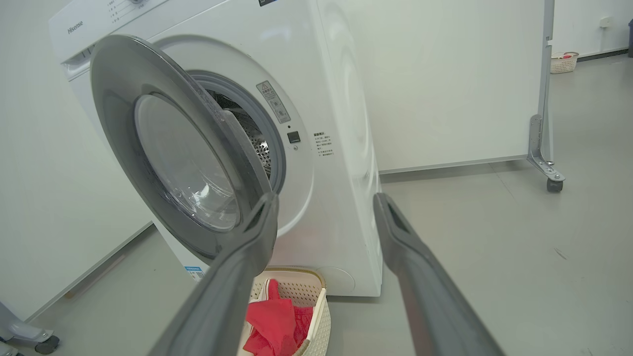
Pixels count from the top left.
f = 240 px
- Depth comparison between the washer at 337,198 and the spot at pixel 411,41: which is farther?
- The spot at pixel 411,41 is further away.
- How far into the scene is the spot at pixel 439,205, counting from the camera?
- Roughly 36.7 in from the viewpoint.
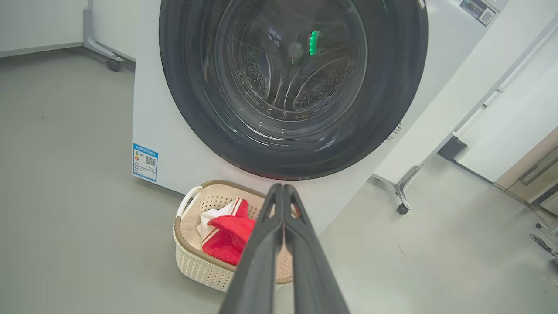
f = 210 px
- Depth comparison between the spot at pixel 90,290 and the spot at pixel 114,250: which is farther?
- The spot at pixel 114,250 is further away.
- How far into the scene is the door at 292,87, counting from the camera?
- Roughly 17.5 in from the viewpoint.
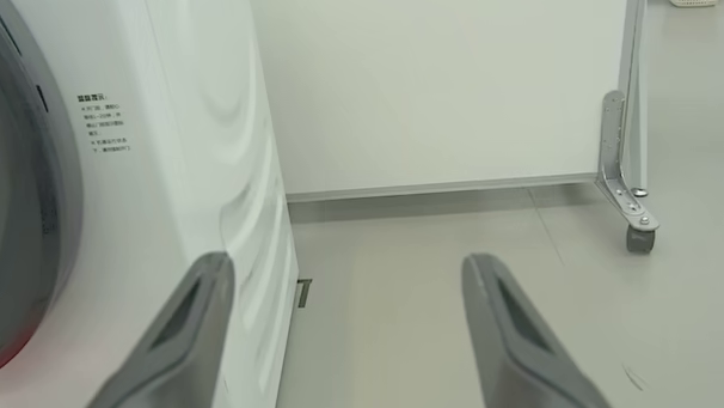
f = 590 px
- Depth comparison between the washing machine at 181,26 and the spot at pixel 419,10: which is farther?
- The spot at pixel 419,10 is further away.
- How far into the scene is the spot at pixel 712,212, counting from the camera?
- Roughly 43.3 in from the viewpoint.
